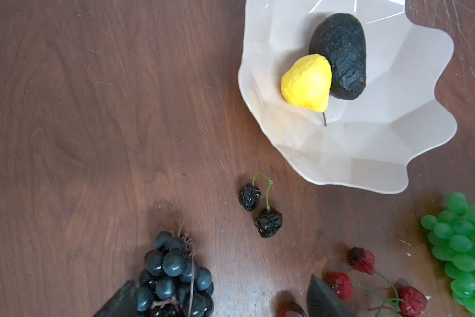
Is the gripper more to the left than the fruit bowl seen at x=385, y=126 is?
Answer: Yes.
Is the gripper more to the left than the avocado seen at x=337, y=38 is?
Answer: Yes.
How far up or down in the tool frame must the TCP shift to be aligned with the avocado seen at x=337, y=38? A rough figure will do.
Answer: The up/down offset of the avocado seen at x=337, y=38 from the tool axis, in the gripper's own frame, is 95 mm up.
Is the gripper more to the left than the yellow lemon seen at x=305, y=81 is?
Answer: Yes.
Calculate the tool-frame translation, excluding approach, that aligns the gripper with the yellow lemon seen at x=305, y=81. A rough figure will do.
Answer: You'd move 89 mm to the right and 57 mm up.
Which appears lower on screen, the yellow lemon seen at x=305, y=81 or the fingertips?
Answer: In the picture, the fingertips appear lower than the yellow lemon seen at x=305, y=81.
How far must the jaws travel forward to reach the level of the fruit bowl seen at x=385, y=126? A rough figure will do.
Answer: Still 195 mm.
